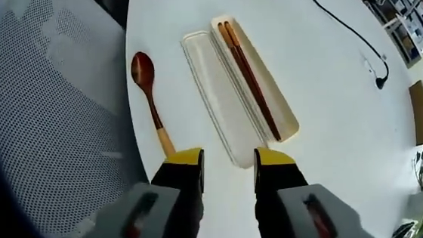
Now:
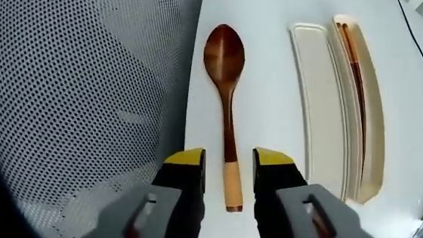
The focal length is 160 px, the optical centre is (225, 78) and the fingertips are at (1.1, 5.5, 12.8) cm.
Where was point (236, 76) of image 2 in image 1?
[151, 80]
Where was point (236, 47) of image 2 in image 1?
[147, 63]
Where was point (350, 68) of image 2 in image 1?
[228, 52]
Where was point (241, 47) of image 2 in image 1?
[151, 63]
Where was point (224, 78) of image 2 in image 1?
[144, 82]
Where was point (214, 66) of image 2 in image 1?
[137, 78]
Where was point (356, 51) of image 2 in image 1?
[237, 38]
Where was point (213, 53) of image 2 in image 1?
[135, 71]
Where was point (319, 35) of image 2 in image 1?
[203, 38]
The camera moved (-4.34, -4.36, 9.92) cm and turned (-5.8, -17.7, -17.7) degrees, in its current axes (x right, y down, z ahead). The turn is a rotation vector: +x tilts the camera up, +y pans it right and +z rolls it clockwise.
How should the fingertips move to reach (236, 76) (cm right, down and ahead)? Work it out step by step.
Match in image 1: (151, 80)
Lens distortion: too large to triangulate
Estimated depth ≈ 15.2 cm
Right of the camera = (x - centre x) · depth / focal length = (236 - 225) · 15.2 / 160 = 1.0 cm
Down from the camera = (y - centre y) · depth / focal length = (76 - 78) · 15.2 / 160 = -0.2 cm
From the fingertips = (right, down, depth) - fingertips = (1.0, -0.2, 15.2) - (1.1, 5.5, 12.8) = (-0.1, -5.7, 2.4) cm
Is that point where the fingertips would close? no
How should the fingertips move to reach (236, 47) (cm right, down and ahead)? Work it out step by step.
Match in image 1: (147, 63)
Lens distortion: too large to triangulate
Estimated depth ≈ 15.6 cm
Right of the camera = (x - centre x) · depth / focal length = (236 - 225) · 15.6 / 160 = 1.1 cm
Down from the camera = (y - centre y) · depth / focal length = (47 - 78) · 15.6 / 160 = -3.0 cm
From the fingertips = (right, down, depth) - fingertips = (1.1, -3.0, 15.6) - (1.1, 5.5, 12.8) = (0.0, -8.5, 2.8) cm
Is that point where the fingertips would close? no
